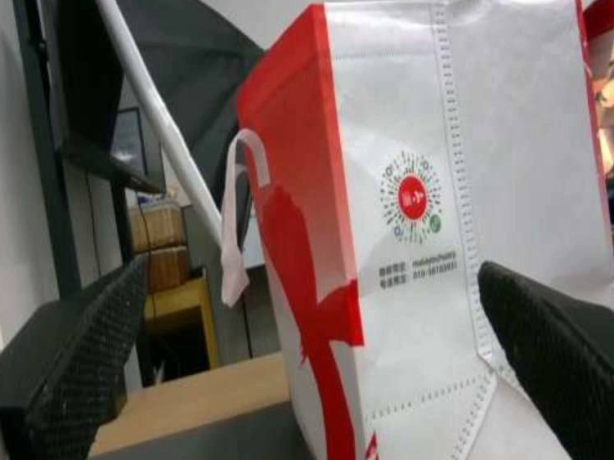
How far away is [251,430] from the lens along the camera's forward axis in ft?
1.69

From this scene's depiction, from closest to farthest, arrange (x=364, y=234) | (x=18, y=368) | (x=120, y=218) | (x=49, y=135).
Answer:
1. (x=18, y=368)
2. (x=364, y=234)
3. (x=49, y=135)
4. (x=120, y=218)

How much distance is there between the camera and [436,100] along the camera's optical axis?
0.26 m

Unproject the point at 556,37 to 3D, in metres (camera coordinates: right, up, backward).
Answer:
(0.166, 0.096, -0.283)

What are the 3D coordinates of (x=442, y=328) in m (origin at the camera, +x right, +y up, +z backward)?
(0.083, -0.046, -0.252)

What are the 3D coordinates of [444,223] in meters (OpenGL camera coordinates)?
(0.085, 0.003, -0.256)

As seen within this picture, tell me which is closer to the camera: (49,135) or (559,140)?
(559,140)

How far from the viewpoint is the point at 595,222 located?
285 mm

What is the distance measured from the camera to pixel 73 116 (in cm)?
80.0

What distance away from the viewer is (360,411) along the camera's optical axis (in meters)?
0.24

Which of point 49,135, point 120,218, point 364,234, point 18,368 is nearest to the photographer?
point 18,368

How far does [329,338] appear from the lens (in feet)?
0.88

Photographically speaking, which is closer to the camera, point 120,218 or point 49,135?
point 49,135

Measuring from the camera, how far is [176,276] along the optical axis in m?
2.34

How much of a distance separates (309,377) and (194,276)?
2548mm

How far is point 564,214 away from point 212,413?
51.0 cm

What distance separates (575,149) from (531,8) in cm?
7.7

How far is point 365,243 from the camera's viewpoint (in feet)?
0.79

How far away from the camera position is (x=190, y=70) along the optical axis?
1026 mm

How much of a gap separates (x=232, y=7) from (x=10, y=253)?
2.17 metres

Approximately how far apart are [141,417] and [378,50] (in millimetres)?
611

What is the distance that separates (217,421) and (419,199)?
17.26 inches

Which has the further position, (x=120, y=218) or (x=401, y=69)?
(x=120, y=218)
